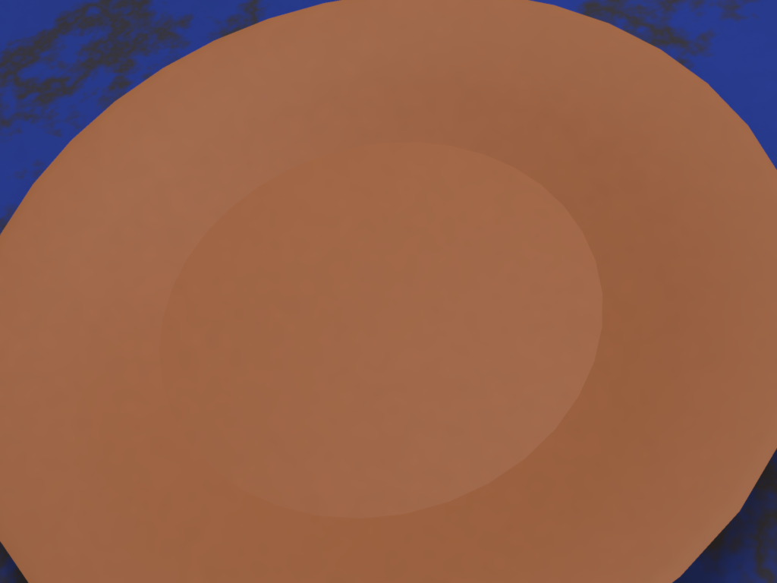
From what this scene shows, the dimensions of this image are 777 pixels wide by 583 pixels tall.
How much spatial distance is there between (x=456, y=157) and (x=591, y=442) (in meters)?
0.087

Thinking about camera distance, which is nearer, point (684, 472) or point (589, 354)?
point (684, 472)

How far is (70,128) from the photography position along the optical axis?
283 mm

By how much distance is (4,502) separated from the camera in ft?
0.625

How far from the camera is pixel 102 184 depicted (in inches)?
9.60

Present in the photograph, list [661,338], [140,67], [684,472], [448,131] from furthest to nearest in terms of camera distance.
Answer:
1. [140,67]
2. [448,131]
3. [661,338]
4. [684,472]

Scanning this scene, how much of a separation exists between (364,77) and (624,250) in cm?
8.6

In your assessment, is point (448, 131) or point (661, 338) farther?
point (448, 131)

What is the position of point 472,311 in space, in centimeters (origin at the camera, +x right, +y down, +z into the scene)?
(1.9, 0.5, 21.8)

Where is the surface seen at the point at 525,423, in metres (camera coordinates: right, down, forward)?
(0.028, 0.027, 0.200)

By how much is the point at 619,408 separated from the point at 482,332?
35mm

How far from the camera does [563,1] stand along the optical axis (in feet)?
0.915

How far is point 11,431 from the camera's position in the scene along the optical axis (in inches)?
7.98

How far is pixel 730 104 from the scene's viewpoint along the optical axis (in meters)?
0.246

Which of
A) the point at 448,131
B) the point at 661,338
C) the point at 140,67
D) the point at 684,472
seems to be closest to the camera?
the point at 684,472

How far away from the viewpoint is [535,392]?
0.203 m

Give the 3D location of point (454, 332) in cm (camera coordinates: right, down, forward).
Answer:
(1.5, 0.9, 21.5)

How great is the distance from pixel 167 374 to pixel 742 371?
4.87 inches

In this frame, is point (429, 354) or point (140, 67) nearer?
point (429, 354)

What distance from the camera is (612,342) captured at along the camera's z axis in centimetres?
20.6

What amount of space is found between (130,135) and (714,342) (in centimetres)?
15.2

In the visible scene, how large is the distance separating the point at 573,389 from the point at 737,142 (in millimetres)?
66

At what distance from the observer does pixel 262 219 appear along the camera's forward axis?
24.4 centimetres
